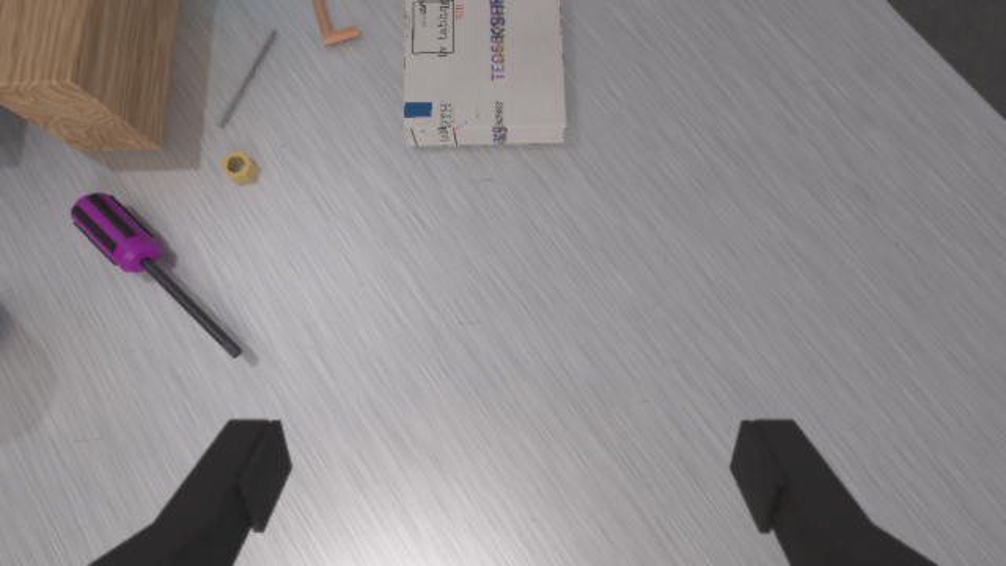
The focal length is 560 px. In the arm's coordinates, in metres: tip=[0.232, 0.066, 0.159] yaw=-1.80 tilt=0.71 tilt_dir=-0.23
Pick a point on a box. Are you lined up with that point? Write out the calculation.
Box: at (483, 73)
Going straight down, the gripper lands at: (508, 422)
Gap right in the picture ≈ -0.014 m
Gap up in the picture ≈ 0.202 m
Picture right, in the arm's axes = (cos(yaw), sin(yaw)) = (cos(-1.80), sin(-1.80)) = (-0.227, -0.974)
Picture up, in the arm's axes = (-sin(yaw), cos(yaw)) = (0.974, -0.227)
Move = gap right × picture right + gap up × picture up = -0.014 × (-0.227, -0.974) + 0.202 × (0.974, -0.227) = (0.200, -0.032) m
New position = tip + move = (0.232, 0.066) + (0.200, -0.032) = (0.432, 0.034) m
Distance to move = √(0.200² + (-0.032)²) = 0.203 m
Lined up (within 0.02 m)? 0.203 ≥ 0.02, so no
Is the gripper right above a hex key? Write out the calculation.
Hex key: at (326, 25)
Going straight down, the gripper lands at: (508, 422)
Gap right in the picture ≈ -0.116 m
Gap up in the picture ≈ 0.247 m
Picture right, in the arm's axes = (cos(yaw), sin(yaw)) = (cos(-1.80), sin(-1.80)) = (-0.227, -0.974)
Picture up, in the arm's axes = (-sin(yaw), cos(yaw)) = (0.974, -0.227)
Move = gap right × picture right + gap up × picture up = -0.116 × (-0.227, -0.974) + 0.247 × (0.974, -0.227) = (0.267, 0.057) m
New position = tip + move = (0.232, 0.066) + (0.267, 0.057) = (0.499, 0.123) m
Distance to move = √(0.267² + 0.057²) = 0.273 m
Lined up (within 0.02 m)? 0.273 ≥ 0.02, so no
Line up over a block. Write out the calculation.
Block: at (90, 69)
Going straight down, the gripper lands at: (508, 422)
Gap right in the picture ≈ -0.214 m
Gap up in the picture ≈ 0.178 m
Picture right, in the arm's axes = (cos(yaw), sin(yaw)) = (cos(-1.80), sin(-1.80)) = (-0.227, -0.974)
Picture up, in the arm's axes = (-sin(yaw), cos(yaw)) = (0.974, -0.227)
Move = gap right × picture right + gap up × picture up = -0.214 × (-0.227, -0.974) + 0.178 × (0.974, -0.227) = (0.222, 0.168) m
New position = tip + move = (0.232, 0.066) + (0.222, 0.168) = (0.454, 0.234) m
Distance to move = √(0.222² + 0.168²) = 0.278 m
Lined up before moving (within 0.02 m)? 0.278 ≥ 0.02, so no
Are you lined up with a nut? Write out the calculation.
Nut: at (233, 162)
Going straight down, the gripper lands at: (508, 422)
Gap right in the picture ≈ -0.167 m
Gap up in the picture ≈ 0.154 m
Picture right, in the arm's axes = (cos(yaw), sin(yaw)) = (cos(-1.80), sin(-1.80)) = (-0.227, -0.974)
Picture up, in the arm's axes = (-sin(yaw), cos(yaw)) = (0.974, -0.227)
Move = gap right × picture right + gap up × picture up = -0.167 × (-0.227, -0.974) + 0.154 × (0.974, -0.227) = (0.188, 0.128) m
New position = tip + move = (0.232, 0.066) + (0.188, 0.128) = (0.420, 0.194) m
Distance to move = √(0.188² + 0.128²) = 0.227 m
Lined up (within 0.02 m)? 0.227 ≥ 0.02, so no
